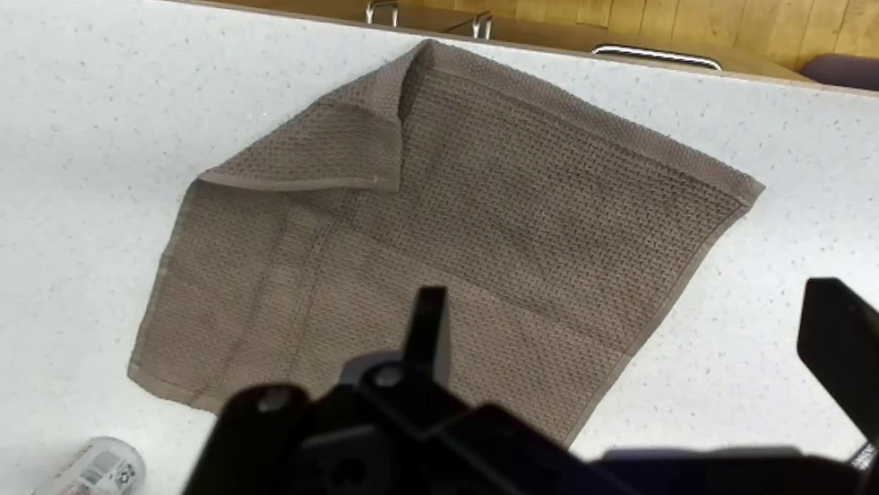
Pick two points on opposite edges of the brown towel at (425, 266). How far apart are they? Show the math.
True size: about 33.4 cm
Endpoints: (198, 180), (638, 347)
Size in the image = sqrt((638 - 198)^2 + (347 - 180)^2) = 471 px
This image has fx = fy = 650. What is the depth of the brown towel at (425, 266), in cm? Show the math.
Distance = focal length * true size / size in the image = 650 * 33.4 / 471 = 46.1 cm
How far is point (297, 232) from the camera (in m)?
0.472
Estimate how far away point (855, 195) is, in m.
0.420
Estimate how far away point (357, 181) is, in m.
0.443
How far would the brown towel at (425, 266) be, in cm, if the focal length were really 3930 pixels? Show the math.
Distance = focal length * true size / size in the image = 3930 * 33.4 / 471 = 278.7 cm
